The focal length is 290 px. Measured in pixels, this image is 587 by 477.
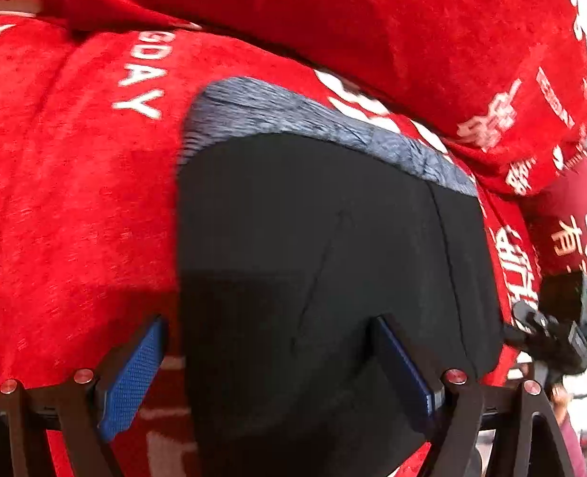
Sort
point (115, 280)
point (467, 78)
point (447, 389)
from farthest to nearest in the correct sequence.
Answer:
1. point (467, 78)
2. point (115, 280)
3. point (447, 389)

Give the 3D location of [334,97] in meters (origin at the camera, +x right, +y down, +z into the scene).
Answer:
(0.050, -0.165, 0.314)

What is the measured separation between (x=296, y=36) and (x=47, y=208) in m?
0.294

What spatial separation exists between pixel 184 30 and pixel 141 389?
1.023ft

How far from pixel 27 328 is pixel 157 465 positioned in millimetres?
88

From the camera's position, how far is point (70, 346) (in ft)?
0.316

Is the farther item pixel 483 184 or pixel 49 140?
pixel 483 184

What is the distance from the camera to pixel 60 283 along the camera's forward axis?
107 mm

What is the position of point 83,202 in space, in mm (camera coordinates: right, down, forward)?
(-115, -20, 129)

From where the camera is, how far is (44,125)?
13.4 cm

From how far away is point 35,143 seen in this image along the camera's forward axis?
0.127 m

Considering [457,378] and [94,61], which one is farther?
[94,61]

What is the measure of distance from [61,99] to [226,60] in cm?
15.4

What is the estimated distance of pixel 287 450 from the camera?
0.292ft

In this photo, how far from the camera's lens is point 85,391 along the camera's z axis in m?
0.057

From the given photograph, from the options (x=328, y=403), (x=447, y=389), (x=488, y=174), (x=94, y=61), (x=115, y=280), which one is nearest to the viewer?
(x=447, y=389)

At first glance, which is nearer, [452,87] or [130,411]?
[130,411]

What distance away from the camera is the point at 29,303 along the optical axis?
9.4 cm

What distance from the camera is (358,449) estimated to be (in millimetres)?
98

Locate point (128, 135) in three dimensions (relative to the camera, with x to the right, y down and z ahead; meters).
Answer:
(-0.105, -0.067, 0.158)

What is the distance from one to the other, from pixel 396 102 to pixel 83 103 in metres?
0.404

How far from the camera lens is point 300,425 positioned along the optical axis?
9.4 centimetres

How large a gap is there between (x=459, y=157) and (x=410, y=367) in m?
0.575
